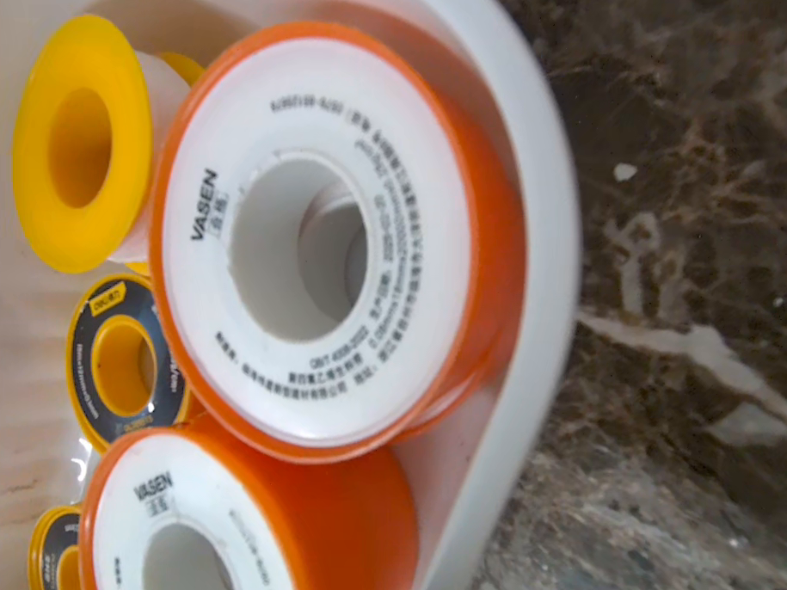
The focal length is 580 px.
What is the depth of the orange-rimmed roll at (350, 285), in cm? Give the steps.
True size: about 7.2 cm
Opposite edges: (232, 48), (422, 428)
Apparent size = sqrt((422 - 232)^2 + (428 - 48)^2) = 425 px
Depth = focal length * true size / apparent size = 580 * 7.2 / 425 = 9.8 cm
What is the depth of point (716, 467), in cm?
12.1
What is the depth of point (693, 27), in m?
0.118
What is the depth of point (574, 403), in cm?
13.4
